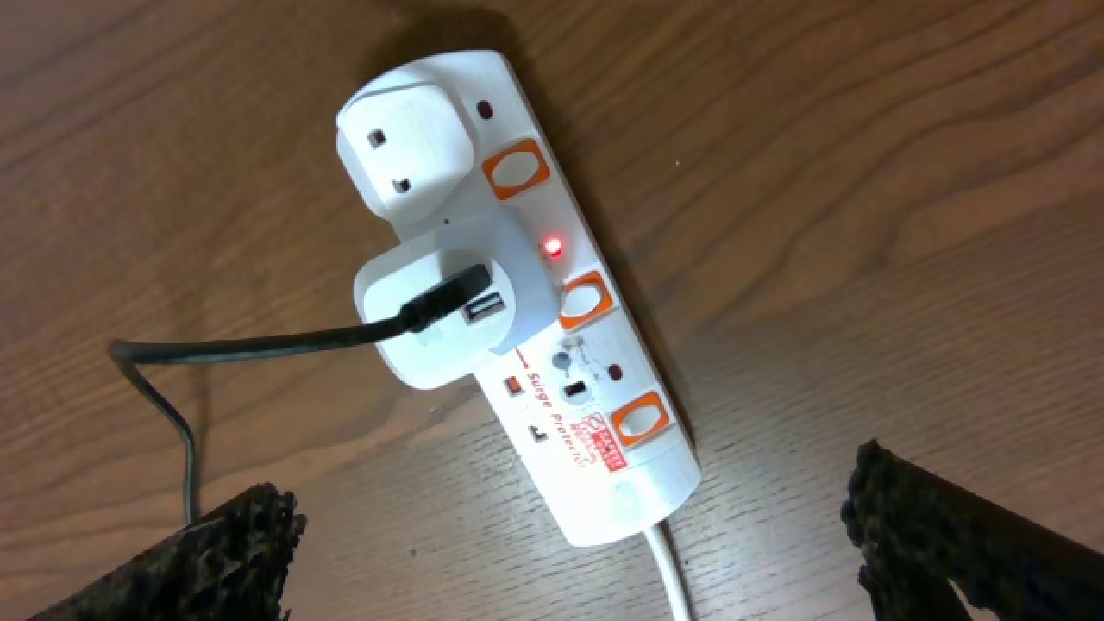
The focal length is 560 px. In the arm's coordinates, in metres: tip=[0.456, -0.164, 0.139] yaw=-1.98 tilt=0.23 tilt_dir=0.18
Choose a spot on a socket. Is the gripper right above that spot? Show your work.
Socket: at (594, 388)
Going straight down, the gripper lands at: (591, 323)
Offset right in the image ≈ 0.002 m
Offset up in the image ≈ -0.027 m
Image right, in the arm's axes = (cos(yaw), sin(yaw)) = (cos(-1.98), sin(-1.98)) = (-0.398, -0.917)
Image up, in the arm's axes = (-sin(yaw), cos(yaw)) = (0.917, -0.398)
Move = offset right × image right + offset up × image up = 0.002 × (-0.398, -0.917) + (-0.027) × (0.917, -0.398) = (-0.026, 0.009) m
New position = tip + move = (0.456, -0.164) + (-0.026, 0.009) = (0.430, -0.155) m
Length of the move = √((-0.026)² + 0.009²) = 0.028 m
Lined up (within 0.02 m)? 0.028 ≥ 0.02, so no
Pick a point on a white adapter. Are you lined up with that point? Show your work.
White adapter: at (420, 354)
Going straight down, the gripper lands at: (591, 323)
Offset right in the image ≈ -0.056 m
Offset up in the image ≈ -0.005 m
Image right, in the arm's axes = (cos(yaw), sin(yaw)) = (cos(-1.98), sin(-1.98)) = (-0.398, -0.917)
Image up, in the arm's axes = (-sin(yaw), cos(yaw)) = (0.917, -0.398)
Move = offset right × image right + offset up × image up = -0.056 × (-0.398, -0.917) + (-0.005) × (0.917, -0.398) = (0.018, 0.053) m
New position = tip + move = (0.456, -0.164) + (0.018, 0.053) = (0.474, -0.111) m
Length of the move = √(0.018² + 0.053²) = 0.056 m
Lined up (within 0.02 m)? 0.056 ≥ 0.02, so no
